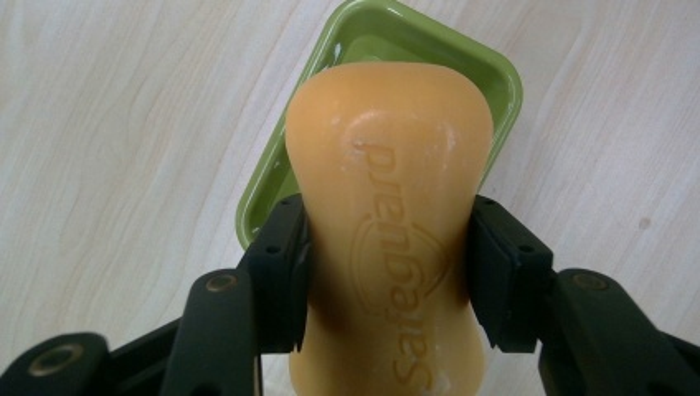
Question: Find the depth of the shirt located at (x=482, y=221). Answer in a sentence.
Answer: The camera can't see the shirt from here.

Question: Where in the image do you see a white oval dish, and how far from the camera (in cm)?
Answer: I can't see the white oval dish here.

Question: Can you tell how far the point at (x=289, y=22) is from the camera? Answer in a sentence.
Answer: I'd say 18.8 centimeters.

